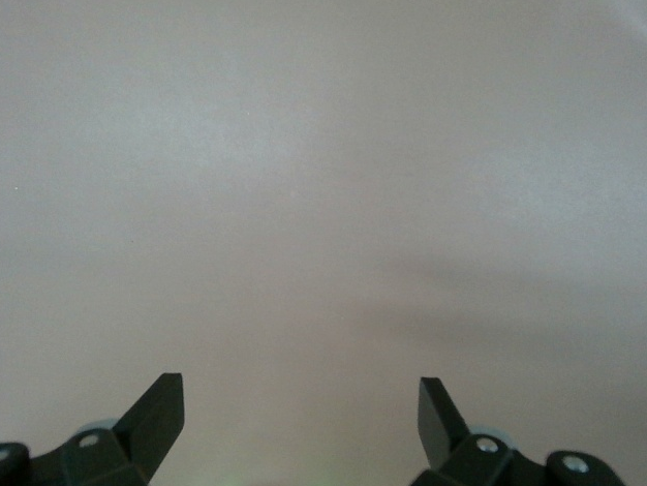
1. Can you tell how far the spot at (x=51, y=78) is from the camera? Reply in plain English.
Looking through the camera, the spot at (x=51, y=78) is about 0.618 m away.
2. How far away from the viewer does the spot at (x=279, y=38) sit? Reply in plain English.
The scene depth at the spot at (x=279, y=38) is 0.604 m.
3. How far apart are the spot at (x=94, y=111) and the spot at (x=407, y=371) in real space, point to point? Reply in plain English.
As the crow flies, the spot at (x=94, y=111) to the spot at (x=407, y=371) is 0.647 m.
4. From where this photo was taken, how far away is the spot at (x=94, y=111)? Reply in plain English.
The camera is separated from the spot at (x=94, y=111) by 0.622 m.
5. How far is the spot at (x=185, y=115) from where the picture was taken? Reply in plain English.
In this image, the depth of the spot at (x=185, y=115) is roughly 0.619 m.
